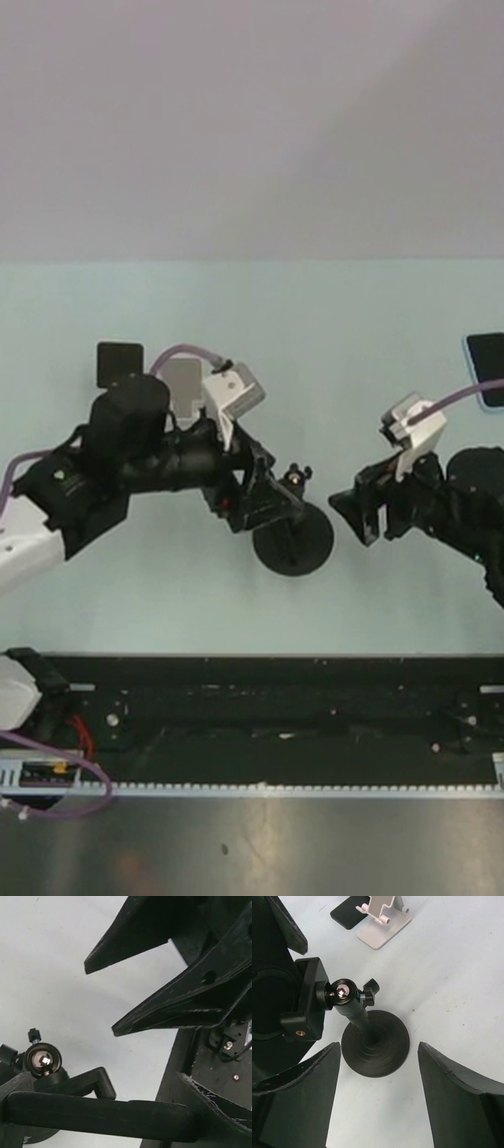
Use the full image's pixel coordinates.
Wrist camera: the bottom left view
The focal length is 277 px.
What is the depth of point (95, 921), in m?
0.485
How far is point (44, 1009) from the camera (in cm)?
39.8
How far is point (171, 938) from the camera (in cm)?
23.5
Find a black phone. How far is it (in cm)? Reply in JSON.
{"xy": [97, 1117], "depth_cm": 10.2}
